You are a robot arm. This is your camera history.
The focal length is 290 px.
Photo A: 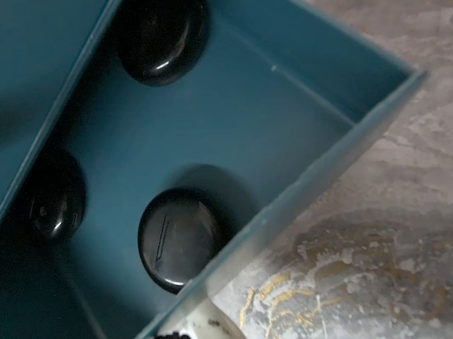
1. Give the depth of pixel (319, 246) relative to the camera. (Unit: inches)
5.4 inches
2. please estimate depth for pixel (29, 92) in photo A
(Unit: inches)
3.2 inches
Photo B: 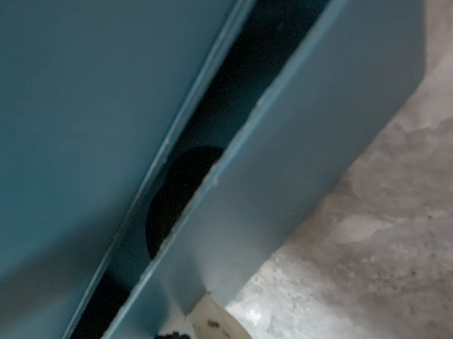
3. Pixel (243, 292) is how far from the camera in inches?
5.2 inches
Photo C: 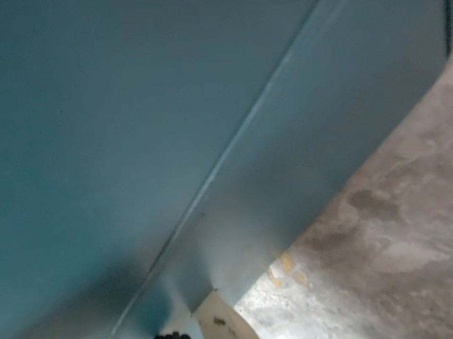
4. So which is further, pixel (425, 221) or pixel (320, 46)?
pixel (425, 221)
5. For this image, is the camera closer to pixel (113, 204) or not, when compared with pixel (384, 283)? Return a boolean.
true
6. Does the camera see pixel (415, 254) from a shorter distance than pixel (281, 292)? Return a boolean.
true
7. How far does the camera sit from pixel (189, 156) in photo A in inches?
5.5 inches
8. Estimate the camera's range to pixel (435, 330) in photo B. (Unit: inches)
3.9 inches
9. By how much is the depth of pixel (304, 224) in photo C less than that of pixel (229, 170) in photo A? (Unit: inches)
0.9 inches
